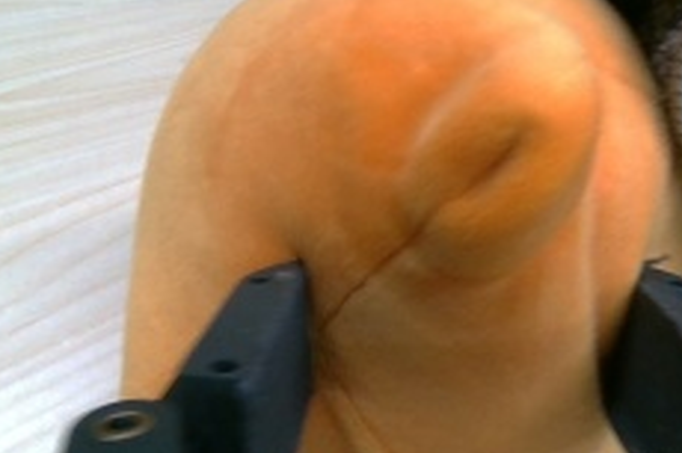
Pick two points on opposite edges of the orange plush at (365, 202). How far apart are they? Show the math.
True size ≈ 7.6 cm
Edge pixels: (171, 104), (615, 329)
Apparent size = √((615 − 171)² + (329 − 104)²) = 498 px
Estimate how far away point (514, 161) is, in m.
0.076
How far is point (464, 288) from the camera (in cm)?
8.4
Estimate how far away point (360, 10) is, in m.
0.082
